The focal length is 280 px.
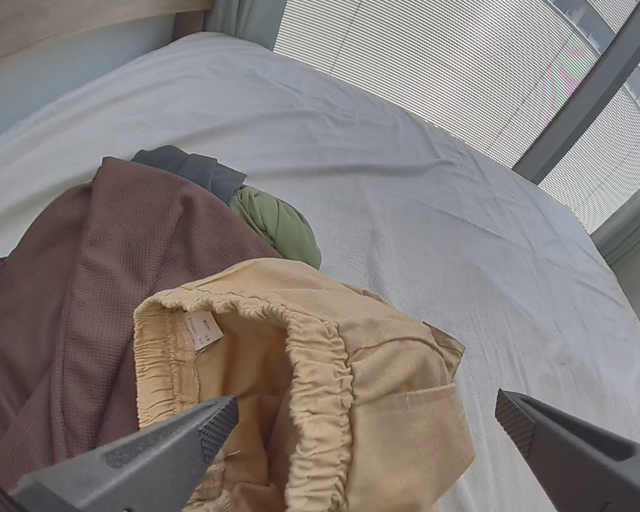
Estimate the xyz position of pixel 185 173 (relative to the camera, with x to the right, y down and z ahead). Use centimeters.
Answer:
(-14.3, -8.6, 27.8)

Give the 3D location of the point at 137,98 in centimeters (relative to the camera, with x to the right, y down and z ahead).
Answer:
(-34.2, -28.4, 43.0)

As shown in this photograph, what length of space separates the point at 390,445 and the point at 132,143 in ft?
1.507

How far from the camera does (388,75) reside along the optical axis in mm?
1008

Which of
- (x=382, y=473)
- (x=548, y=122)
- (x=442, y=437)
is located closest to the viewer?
(x=382, y=473)

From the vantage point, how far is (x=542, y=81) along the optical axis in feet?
2.933

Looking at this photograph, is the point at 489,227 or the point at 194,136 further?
the point at 489,227

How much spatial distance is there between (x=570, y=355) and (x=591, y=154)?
4.257 feet

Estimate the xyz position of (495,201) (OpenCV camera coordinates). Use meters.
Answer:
(0.502, -0.161, 0.702)

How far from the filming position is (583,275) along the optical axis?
2.158 ft

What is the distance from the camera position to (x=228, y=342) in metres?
0.206

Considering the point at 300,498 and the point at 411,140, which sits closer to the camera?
the point at 300,498

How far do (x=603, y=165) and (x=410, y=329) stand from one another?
1.764 meters

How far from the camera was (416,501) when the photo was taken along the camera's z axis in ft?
0.307

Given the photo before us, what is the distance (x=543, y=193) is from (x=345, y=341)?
148.3cm

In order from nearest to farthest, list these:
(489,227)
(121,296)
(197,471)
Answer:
1. (197,471)
2. (121,296)
3. (489,227)

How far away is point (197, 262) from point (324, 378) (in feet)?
0.592

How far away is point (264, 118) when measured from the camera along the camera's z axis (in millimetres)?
520

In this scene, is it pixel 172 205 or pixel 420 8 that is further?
pixel 420 8

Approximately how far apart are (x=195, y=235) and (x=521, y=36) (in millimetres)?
1393

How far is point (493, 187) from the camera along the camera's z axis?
78.8cm

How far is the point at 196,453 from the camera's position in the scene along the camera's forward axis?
70 mm

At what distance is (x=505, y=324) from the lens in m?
0.382
